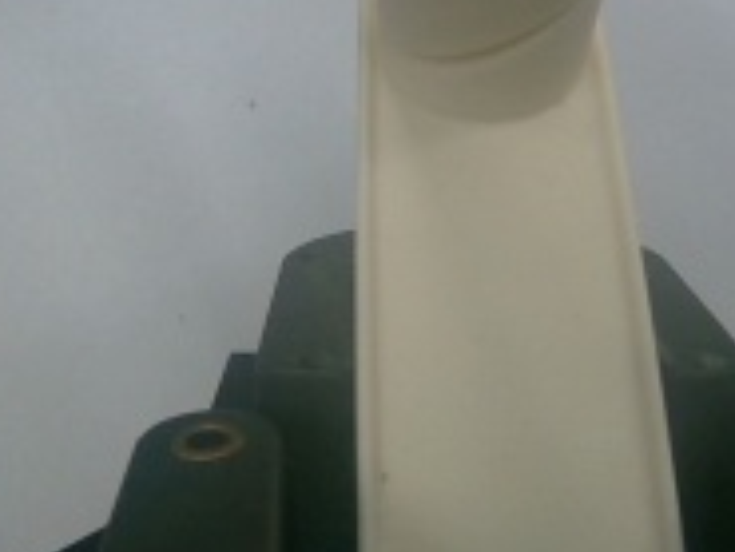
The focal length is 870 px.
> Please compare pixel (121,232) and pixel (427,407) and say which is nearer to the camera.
Pixel (427,407) is closer to the camera.
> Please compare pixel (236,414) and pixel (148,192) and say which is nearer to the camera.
Pixel (236,414) is closer to the camera.
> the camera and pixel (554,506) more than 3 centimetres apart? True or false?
true
